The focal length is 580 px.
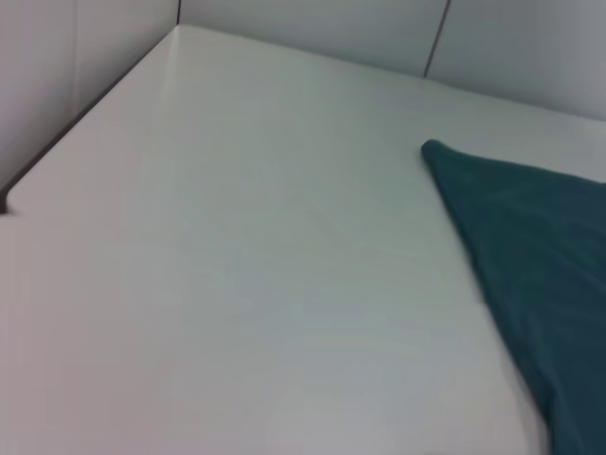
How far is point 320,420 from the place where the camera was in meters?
0.270

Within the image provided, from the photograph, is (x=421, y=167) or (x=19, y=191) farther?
(x=421, y=167)

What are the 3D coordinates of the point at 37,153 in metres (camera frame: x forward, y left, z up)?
(0.470, 0.209, 0.063)

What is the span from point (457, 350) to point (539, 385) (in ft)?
0.150

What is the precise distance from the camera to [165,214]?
397 millimetres

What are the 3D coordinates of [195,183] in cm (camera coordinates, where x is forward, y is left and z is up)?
(44.4, 7.8, 3.7)

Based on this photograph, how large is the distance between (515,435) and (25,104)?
1.321ft

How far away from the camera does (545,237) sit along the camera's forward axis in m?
0.492

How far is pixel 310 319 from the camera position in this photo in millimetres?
331

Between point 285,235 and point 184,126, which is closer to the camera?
point 285,235

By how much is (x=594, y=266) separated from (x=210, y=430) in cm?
35.1

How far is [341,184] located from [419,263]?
12.1 centimetres

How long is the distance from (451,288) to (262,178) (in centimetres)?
17.9

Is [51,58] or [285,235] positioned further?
[51,58]

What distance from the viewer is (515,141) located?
0.722 m

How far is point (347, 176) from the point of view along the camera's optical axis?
0.520m

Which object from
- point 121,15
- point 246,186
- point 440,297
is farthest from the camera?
point 121,15

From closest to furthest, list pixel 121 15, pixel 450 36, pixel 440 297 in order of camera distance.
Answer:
pixel 440 297 → pixel 121 15 → pixel 450 36

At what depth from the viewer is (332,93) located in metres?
0.738

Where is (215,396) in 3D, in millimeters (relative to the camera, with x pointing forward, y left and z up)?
(268, 38, -77)

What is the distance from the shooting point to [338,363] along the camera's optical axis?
30.5 cm

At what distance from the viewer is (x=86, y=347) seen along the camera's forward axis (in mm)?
277

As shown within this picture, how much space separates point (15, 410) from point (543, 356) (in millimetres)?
281
